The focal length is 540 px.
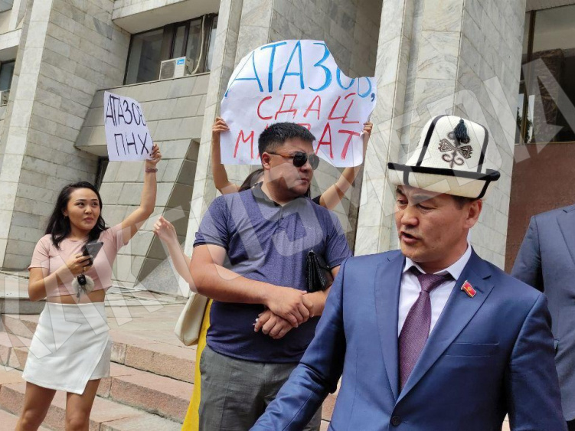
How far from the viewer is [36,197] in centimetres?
1388

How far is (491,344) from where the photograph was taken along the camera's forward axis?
4.52ft

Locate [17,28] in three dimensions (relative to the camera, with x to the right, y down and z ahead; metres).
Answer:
(-9.29, -6.42, 18.38)

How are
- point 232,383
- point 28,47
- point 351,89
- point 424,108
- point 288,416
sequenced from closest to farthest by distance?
point 288,416
point 232,383
point 351,89
point 424,108
point 28,47

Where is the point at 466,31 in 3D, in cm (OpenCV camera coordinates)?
(238, -245, 717)

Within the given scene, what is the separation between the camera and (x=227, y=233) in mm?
2435

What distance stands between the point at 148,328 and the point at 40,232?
30.2 feet

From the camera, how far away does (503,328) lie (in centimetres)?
139

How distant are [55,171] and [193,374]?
11.3 metres

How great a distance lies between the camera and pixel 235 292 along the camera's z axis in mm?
2217

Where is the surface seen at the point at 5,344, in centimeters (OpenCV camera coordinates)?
(-304, 139, 577)

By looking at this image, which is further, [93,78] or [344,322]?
[93,78]

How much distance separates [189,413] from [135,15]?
1448 cm

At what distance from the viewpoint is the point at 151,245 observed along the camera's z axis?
11387 mm

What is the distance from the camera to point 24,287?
8267 mm

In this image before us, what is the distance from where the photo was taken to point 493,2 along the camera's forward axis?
7927 millimetres

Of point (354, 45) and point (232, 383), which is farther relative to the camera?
point (354, 45)

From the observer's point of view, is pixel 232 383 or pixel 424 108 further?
pixel 424 108

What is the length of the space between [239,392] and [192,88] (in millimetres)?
11939

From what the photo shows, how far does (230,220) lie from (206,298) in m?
0.53

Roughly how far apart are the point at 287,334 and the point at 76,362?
1496 millimetres

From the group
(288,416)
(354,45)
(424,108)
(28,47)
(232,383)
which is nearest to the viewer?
(288,416)

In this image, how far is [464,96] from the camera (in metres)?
7.22
